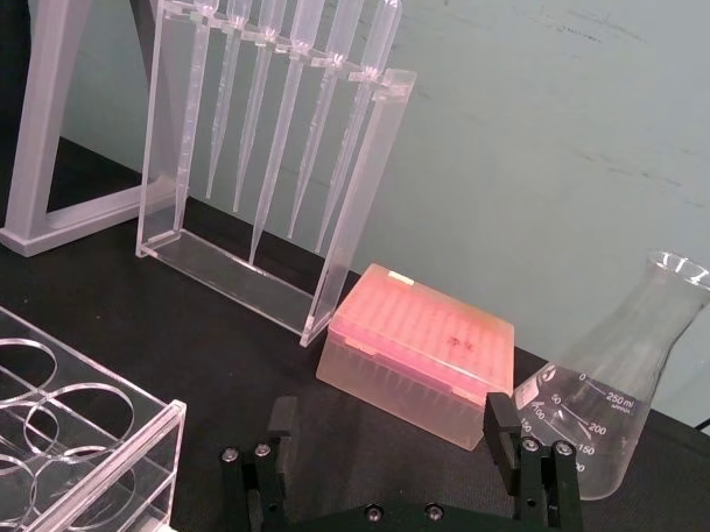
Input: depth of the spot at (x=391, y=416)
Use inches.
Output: 11.6 in.
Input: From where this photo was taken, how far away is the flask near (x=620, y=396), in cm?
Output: 25.2 cm.
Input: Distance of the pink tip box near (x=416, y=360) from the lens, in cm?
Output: 27.4 cm.
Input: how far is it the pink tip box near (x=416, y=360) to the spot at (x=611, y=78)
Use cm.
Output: 49.7 cm.
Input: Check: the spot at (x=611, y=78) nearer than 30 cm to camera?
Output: Nope.
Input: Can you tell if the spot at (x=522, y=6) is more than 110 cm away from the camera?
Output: Nope.
